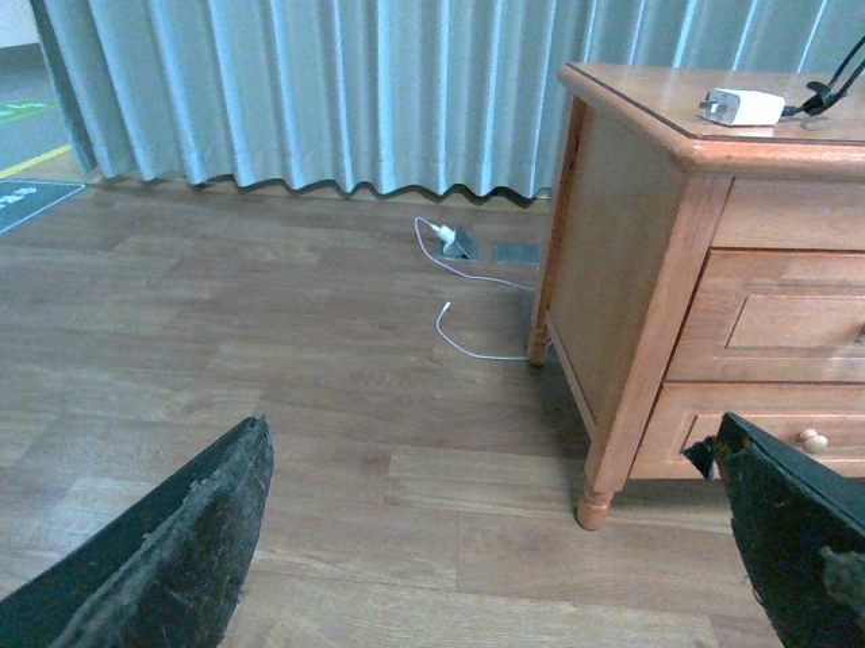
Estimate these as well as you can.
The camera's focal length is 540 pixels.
the charger at (725, 107) distance from viewpoint ... 17.2 inches
the drawer at (776, 316) distance from viewpoint ... 20.1 inches
the round wooden knob at (812, 442) distance from viewpoint ... 23.0 inches
grip width for the charger at (725, 107) ... 1.0 inches
the round wooden knob at (812, 442) → the drawer at (776, 316) length ... 7.0 inches
